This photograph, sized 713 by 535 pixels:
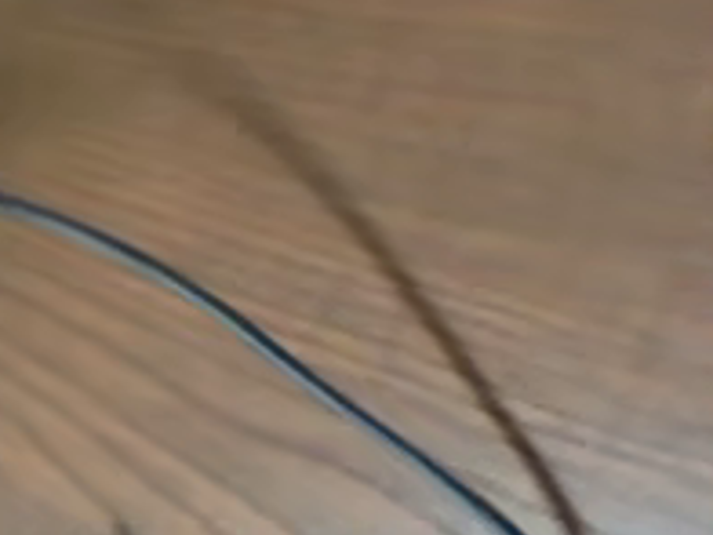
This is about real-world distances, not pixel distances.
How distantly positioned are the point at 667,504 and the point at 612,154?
0.276 ft

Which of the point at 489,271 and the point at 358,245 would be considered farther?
the point at 358,245

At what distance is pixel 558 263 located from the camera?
0.304 meters

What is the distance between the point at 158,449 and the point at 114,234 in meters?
0.073

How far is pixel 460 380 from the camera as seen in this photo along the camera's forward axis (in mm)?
317

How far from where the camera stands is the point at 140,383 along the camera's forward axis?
14.98 inches

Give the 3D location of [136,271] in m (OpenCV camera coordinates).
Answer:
(-0.073, 0.001, 0.383)

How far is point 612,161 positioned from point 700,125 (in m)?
0.022

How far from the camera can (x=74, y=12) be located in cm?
40.6

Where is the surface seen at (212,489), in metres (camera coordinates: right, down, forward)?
(-0.045, 0.068, 0.361)

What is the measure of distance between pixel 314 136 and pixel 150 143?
2.60 inches

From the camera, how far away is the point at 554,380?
0.992ft

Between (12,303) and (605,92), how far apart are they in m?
0.227

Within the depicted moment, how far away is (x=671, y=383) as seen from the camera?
0.942 ft

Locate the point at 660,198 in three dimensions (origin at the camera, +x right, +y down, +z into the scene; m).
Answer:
(0.071, -0.017, 0.290)

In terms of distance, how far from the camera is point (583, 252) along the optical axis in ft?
0.986

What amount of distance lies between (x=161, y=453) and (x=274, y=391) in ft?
0.161

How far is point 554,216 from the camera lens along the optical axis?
30.4 cm

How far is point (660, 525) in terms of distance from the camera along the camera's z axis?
0.287 meters
